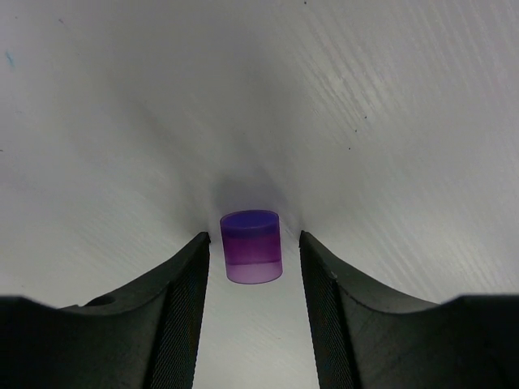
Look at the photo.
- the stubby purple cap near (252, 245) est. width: 2.5 centimetres.
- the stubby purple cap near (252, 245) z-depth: 13.7 centimetres.
